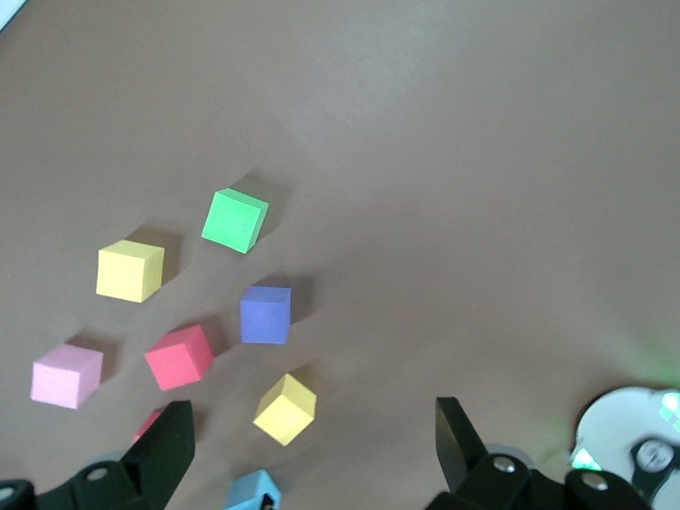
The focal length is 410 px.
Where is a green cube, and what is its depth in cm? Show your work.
Pixel: (235, 220)
Endpoints: (209, 210), (259, 229)
Size in the image = sqrt((259 - 209)^2 + (229 - 210)^2) = 53 px
True size ≈ 6.5 cm
Distance from the camera = focal length * true size / size in the image = 410 * 6.5 / 53 = 50.3 cm
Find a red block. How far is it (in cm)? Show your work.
Pixel: (181, 358)
Endpoints: (152, 370), (208, 346)
Size in the image = sqrt((208 - 152)^2 + (370 - 346)^2) = 61 px
True size ≈ 8.2 cm
Distance from the camera = focal length * true size / size in the image = 410 * 8.2 / 61 = 55.1 cm
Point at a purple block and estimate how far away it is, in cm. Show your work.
Pixel: (67, 374)
Endpoints: (60, 405), (72, 345)
Size in the image = sqrt((72 - 60)^2 + (405 - 345)^2) = 61 px
True size ≈ 8.4 cm
Distance from the camera = focal length * true size / size in the image = 410 * 8.4 / 61 = 56.5 cm
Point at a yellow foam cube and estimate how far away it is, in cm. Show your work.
Pixel: (131, 266)
Endpoints: (126, 300), (132, 243)
Size in the image = sqrt((132 - 126)^2 + (300 - 243)^2) = 57 px
True size ≈ 7.8 cm
Distance from the camera = focal length * true size / size in the image = 410 * 7.8 / 57 = 56.1 cm
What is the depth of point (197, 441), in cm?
66.5
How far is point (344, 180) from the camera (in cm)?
55.6
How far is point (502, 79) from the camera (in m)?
0.52
